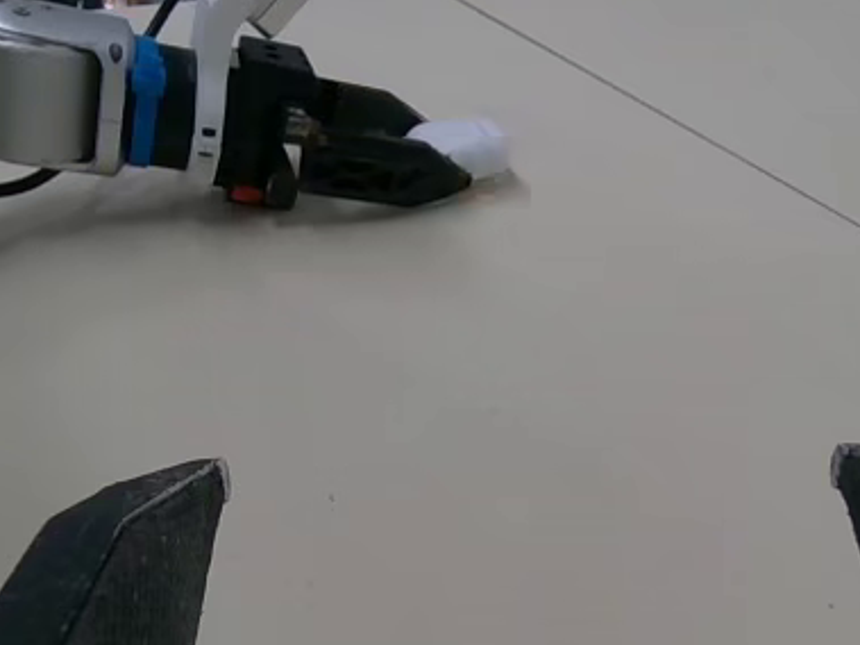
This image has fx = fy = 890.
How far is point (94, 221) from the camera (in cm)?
37.7
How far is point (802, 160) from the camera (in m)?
0.452
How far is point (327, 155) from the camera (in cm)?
36.3
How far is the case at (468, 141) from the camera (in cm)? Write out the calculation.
Real size ≈ 4.0 cm
Edge pixels: (437, 120), (509, 168)
Size in the image = √((509 - 437)² + (168 - 120)²) = 87 px
Distance = focal length · real size / size in the image = 890 · 4.0 / 87 = 40.9 cm
